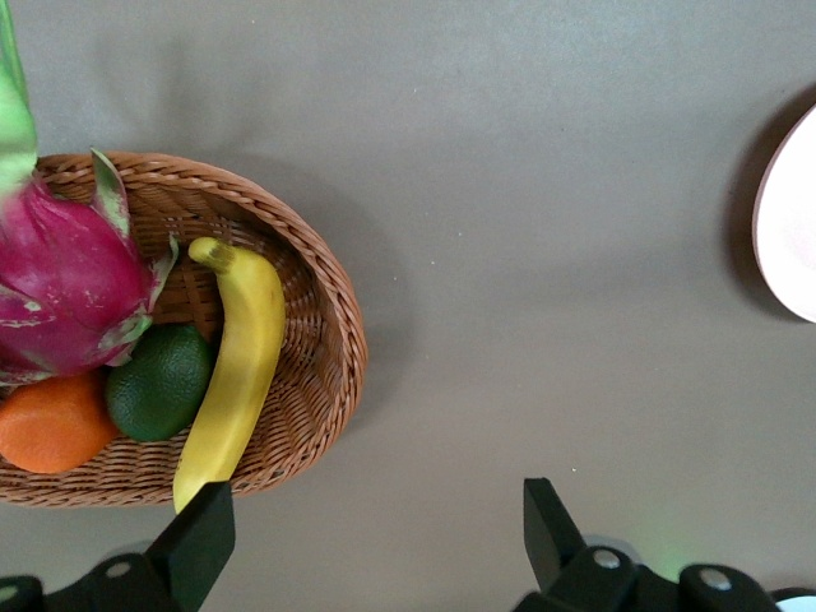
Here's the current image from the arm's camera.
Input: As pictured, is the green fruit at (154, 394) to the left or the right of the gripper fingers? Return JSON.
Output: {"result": "left"}
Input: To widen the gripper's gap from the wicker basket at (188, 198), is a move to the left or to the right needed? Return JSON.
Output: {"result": "right"}
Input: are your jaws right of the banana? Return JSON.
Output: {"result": true}
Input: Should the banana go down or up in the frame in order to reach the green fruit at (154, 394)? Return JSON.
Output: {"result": "down"}
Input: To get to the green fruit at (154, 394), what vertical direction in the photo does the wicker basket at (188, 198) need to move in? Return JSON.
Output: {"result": "down"}
